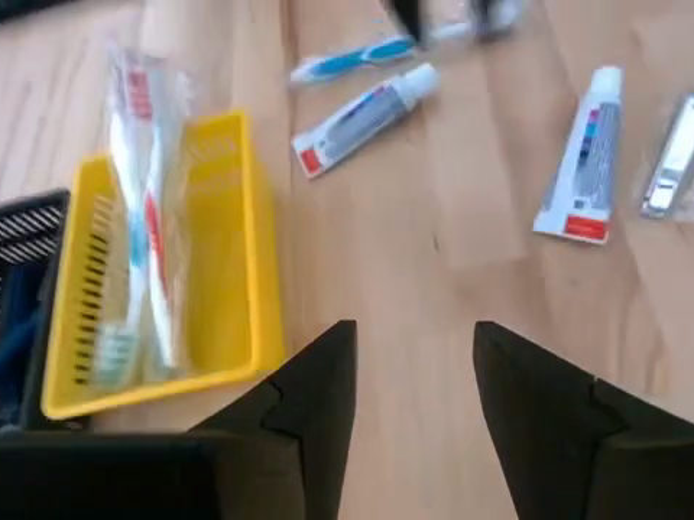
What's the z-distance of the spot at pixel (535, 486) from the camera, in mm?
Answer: From the lens, the spot at pixel (535, 486) is about 73 millimetres away.
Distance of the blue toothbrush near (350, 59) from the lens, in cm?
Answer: Measured from the camera, the blue toothbrush near (350, 59) is 33.2 centimetres away.
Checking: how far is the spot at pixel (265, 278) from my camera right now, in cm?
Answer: The spot at pixel (265, 278) appears at a camera distance of 24.6 centimetres.
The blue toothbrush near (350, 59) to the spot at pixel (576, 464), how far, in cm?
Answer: The segment joining the blue toothbrush near (350, 59) and the spot at pixel (576, 464) has a length of 32.1 centimetres.
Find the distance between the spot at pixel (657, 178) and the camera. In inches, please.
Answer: The camera is separated from the spot at pixel (657, 178) by 9.3 inches.
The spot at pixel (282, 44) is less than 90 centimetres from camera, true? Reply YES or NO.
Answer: YES
